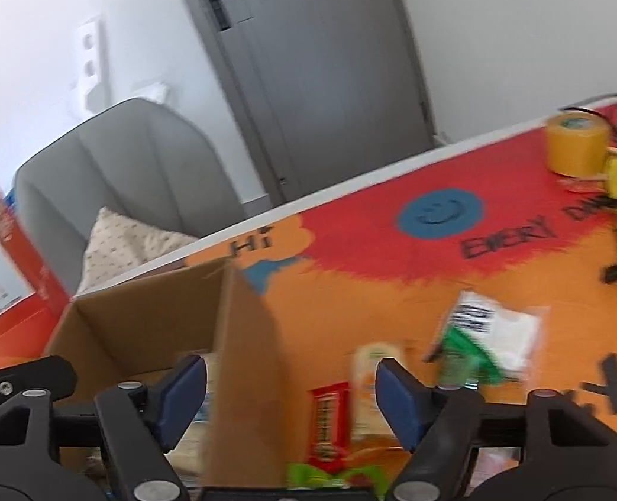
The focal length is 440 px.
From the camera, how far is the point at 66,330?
1.025 feet

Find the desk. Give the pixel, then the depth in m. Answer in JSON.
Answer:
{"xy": [572, 294], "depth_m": 0.305}

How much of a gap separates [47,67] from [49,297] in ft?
5.221

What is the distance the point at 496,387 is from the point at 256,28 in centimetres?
176.3

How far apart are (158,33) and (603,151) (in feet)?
5.639

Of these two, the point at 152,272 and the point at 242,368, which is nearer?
the point at 242,368

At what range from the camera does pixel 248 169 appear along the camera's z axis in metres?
1.994

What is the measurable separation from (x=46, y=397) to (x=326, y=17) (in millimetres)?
1910

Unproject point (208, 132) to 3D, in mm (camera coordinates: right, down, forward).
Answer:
(-437, -521, 1868)

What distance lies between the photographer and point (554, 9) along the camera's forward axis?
31.48 inches

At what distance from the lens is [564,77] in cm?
89.3

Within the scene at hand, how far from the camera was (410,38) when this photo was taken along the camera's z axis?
70.15 inches

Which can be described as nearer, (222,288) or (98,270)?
(222,288)

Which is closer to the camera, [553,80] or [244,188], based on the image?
[553,80]

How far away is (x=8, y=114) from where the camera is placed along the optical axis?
5.245 ft

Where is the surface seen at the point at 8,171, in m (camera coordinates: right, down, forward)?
(-1.424, -0.385, 1.732)

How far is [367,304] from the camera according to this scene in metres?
0.377

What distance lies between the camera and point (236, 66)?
5.707 feet
